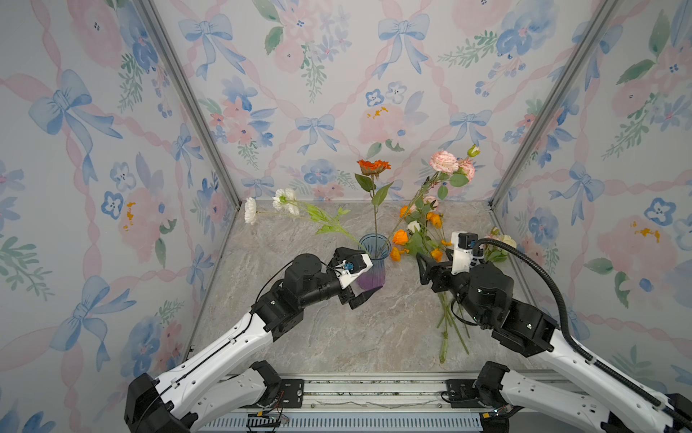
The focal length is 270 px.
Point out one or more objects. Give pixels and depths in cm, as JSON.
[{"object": "white lisianthus flower stem", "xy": [286, 204], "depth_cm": 70.3}, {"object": "white rose flower stem", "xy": [411, 225], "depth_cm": 110.6}, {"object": "pink carnation flower spray", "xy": [446, 167], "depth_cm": 70.3}]
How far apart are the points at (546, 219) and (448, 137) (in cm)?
45.5
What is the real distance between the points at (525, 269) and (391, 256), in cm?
54.1
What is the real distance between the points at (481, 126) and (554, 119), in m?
0.23
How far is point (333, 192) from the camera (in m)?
1.23
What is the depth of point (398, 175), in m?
1.16
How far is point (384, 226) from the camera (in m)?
1.15
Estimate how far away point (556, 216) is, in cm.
90.4
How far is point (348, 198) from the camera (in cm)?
126.8
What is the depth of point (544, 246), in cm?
96.5
